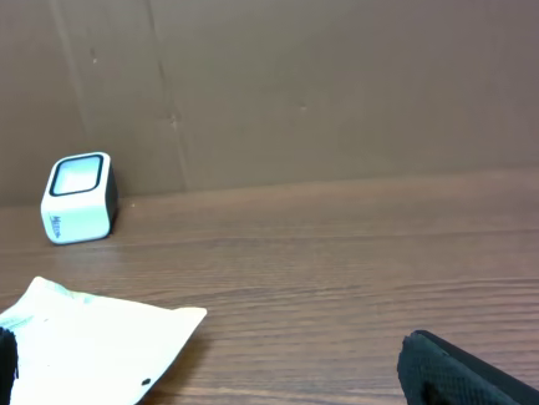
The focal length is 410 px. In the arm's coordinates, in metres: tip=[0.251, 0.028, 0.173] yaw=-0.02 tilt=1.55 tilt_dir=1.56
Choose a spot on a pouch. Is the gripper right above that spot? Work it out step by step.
Pouch: at (85, 340)
Where the gripper would land: below the picture
Gap right in the picture ≈ -0.136 m
Gap up in the picture ≈ 0.187 m
Picture right, in the arm's axes = (cos(yaw), sin(yaw)) = (cos(-0.02), sin(-0.02)) = (1.000, -0.020)
Picture up, in the arm's axes = (-sin(yaw), cos(yaw)) = (0.020, 1.000)
Move = gap right × picture right + gap up × picture up = -0.136 × (1.000, -0.020) + 0.187 × (0.020, 1.000) = (-0.132, 0.190) m
Goal = tip + move = (0.251, 0.028) + (-0.132, 0.190) = (0.119, 0.218) m
Distance to move = √((-0.132)² + 0.190²) = 0.231 m
Lined up (within 0.02 m)? 0.231 ≥ 0.02, so no
